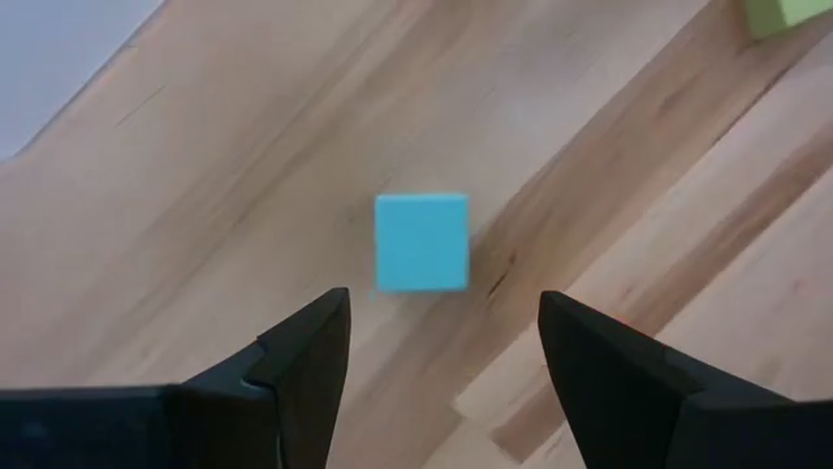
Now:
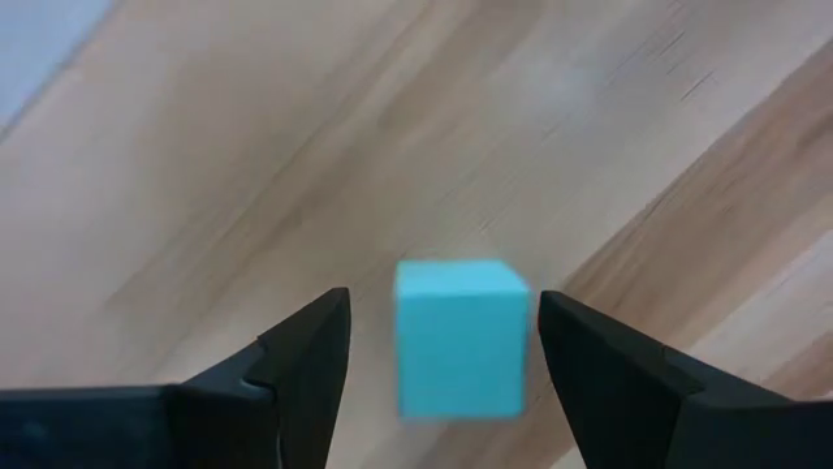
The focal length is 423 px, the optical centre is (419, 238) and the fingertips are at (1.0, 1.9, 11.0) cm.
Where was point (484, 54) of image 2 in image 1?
[437, 41]
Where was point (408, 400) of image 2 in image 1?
[381, 279]
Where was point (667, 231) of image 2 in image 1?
[572, 171]
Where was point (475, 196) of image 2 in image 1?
[431, 145]
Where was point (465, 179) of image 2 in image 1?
[423, 133]
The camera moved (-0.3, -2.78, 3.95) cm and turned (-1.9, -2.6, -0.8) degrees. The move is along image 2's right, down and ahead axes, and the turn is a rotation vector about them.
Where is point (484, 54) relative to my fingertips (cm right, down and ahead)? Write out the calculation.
Match in image 1: (437, 41)
Lens distortion: small
With the camera's turn undone = (437, 41) rotated by (1.9, 2.6, 0.8) degrees = (460, 23)
Shift in y = 23 - 54 = -31 px
Pixels from centre = 23 - 238 = -215 px
Depth = (focal length · move down - pixels from centre · move ahead) / shift = (423 · (-2.78) - (-215) · 3.95) / (-31) = (-1175.94 - (-849.25)) / (-31) = -326.69 / (-31) = 10.5 cm
Right of the camera = (x - centre x) · depth / focal length = (484 - 419) · 10.5 / 423 = 1.6 cm
Down from the camera = (y - centre y) · depth / focal length = (54 - 238) · 10.5 / 423 = -4.6 cm
Offset = (right, down, depth) - fingertips = (1.6, -4.6, 10.5) - (1.0, 1.9, 11.0) = (0.6, -6.5, -0.5) cm
Between the fingers? no
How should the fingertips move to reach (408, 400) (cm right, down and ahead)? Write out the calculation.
Match in image 1: (381, 279)
Lens distortion: small
With the camera's turn undone = (381, 279) rotated by (1.9, 2.6, 0.8) degrees = (400, 264)
Shift in y = 264 - 400 = -136 px
Pixels from centre = 264 - 238 = 26 px
Depth = (focal length · move down - pixels from centre · move ahead) / shift = (423 · (-2.78) - 26 · 3.95) / (-136) = (-1175.94 - 102.7) / (-136) = -1278.64 / (-136) = 9.4 cm
Right of the camera = (x - centre x) · depth / focal length = (408 - 419) · 9.4 / 423 = -0.2 cm
Down from the camera = (y - centre y) · depth / focal length = (400 - 238) · 9.4 / 423 = 3.6 cm
Offset = (right, down, depth) - fingertips = (-0.2, 3.6, 9.4) - (1.0, 1.9, 11.0) = (-1.2, 1.7, -1.6) cm
Between the fingers? maybe
